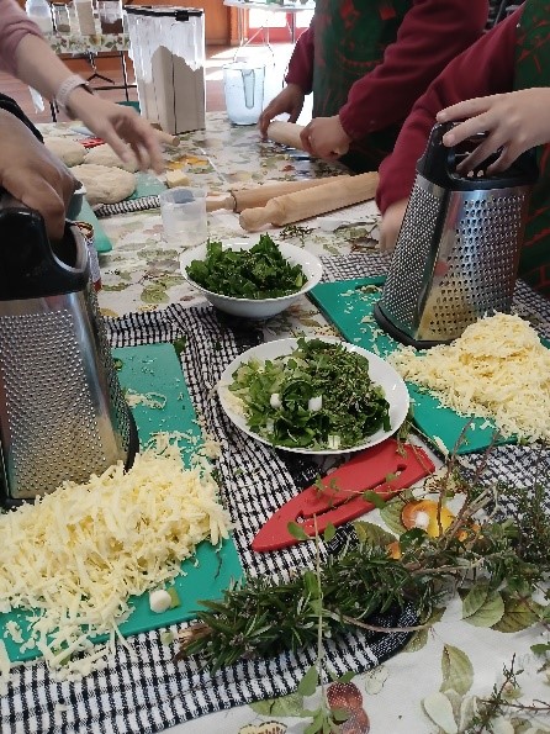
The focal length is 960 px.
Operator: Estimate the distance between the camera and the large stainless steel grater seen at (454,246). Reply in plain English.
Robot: From where the picture was taken, the large stainless steel grater seen at (454,246) is about 985 mm away.
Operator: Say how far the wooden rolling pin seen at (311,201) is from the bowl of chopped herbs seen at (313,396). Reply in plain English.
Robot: Going straight from the wooden rolling pin seen at (311,201) to the bowl of chopped herbs seen at (313,396) covers 471 mm.
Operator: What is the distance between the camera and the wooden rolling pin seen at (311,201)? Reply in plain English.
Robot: The distance between the lens and the wooden rolling pin seen at (311,201) is 1287 mm.
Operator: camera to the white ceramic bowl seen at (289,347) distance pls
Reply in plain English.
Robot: In this image, the depth of the white ceramic bowl seen at (289,347) is roughly 995 mm.
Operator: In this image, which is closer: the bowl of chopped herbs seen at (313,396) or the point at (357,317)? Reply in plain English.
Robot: Comparing the bowl of chopped herbs seen at (313,396) with the point at (357,317), the nearer to the camera is the bowl of chopped herbs seen at (313,396).
